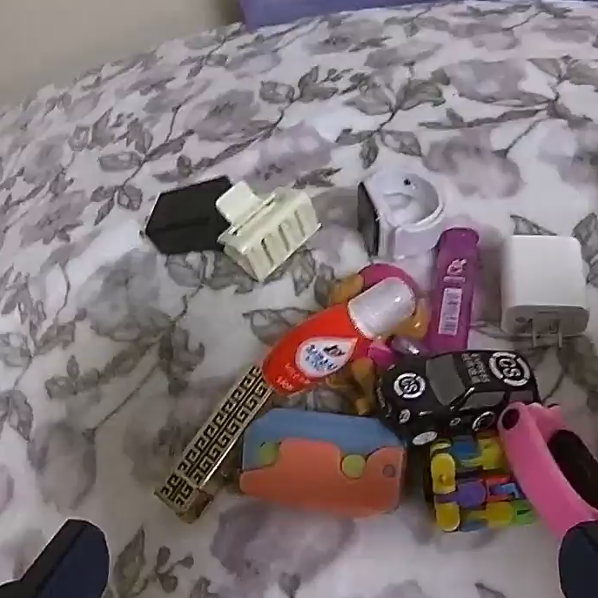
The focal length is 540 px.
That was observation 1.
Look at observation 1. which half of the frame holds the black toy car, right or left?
right
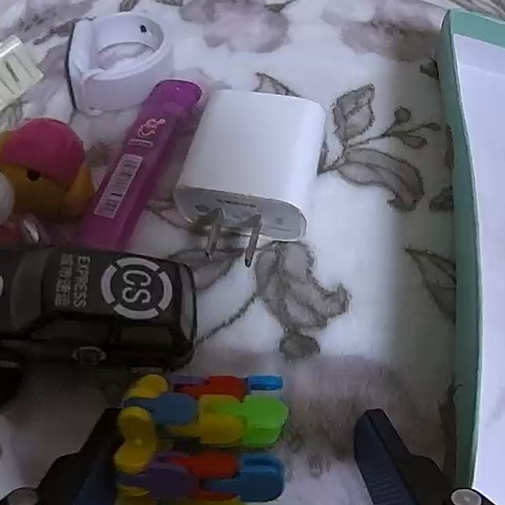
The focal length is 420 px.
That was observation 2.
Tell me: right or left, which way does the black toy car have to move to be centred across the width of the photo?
right
